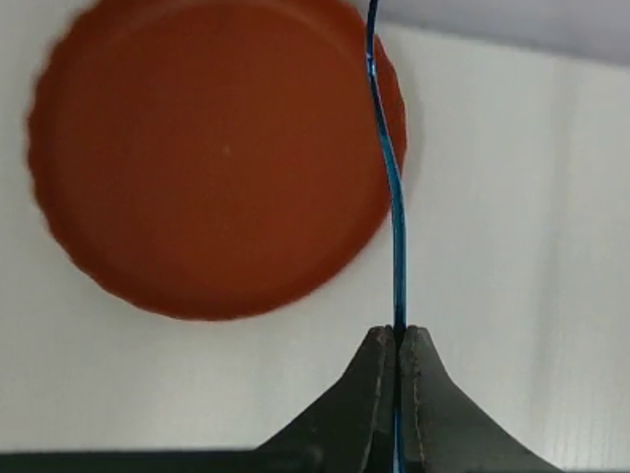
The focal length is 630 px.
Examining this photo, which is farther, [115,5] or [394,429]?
[115,5]

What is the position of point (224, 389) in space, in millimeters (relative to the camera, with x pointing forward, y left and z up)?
(306, 43, -74)

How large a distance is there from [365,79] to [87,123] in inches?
5.56

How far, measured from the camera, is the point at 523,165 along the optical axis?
31.1 cm

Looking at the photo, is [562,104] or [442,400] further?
[562,104]

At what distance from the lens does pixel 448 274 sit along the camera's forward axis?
0.306m

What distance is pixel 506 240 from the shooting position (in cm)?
30.6

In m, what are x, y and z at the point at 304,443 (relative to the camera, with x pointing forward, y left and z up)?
(0.082, 0.001, -0.027)

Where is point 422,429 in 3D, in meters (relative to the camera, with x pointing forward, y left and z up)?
(0.085, -0.015, -0.027)

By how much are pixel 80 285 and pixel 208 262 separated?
0.064 metres

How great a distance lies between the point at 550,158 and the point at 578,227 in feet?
0.125

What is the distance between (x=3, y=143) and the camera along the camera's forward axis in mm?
335

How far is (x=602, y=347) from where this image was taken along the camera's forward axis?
294 mm

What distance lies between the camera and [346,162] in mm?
316

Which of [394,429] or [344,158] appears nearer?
[394,429]

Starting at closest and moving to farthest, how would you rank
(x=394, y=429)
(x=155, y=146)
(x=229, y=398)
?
(x=394, y=429) < (x=229, y=398) < (x=155, y=146)

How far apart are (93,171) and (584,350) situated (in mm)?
260

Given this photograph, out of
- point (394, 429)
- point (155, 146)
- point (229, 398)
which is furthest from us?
point (155, 146)

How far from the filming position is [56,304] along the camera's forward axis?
320 mm

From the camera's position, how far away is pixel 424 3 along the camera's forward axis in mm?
304

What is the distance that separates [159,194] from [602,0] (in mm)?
226

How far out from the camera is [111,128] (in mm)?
329

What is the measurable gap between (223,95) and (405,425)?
0.263 m
